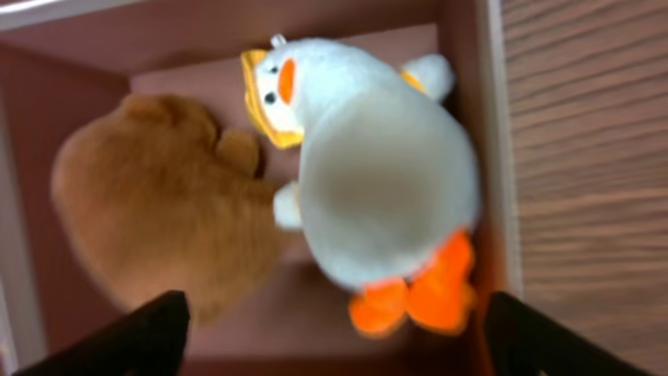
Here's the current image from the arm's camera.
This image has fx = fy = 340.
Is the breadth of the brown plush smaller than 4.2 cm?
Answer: No
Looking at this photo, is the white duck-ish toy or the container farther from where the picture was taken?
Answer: The container
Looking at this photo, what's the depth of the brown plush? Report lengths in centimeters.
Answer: 12.9 cm
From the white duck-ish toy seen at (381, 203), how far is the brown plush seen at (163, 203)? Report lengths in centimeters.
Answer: 8.3 cm
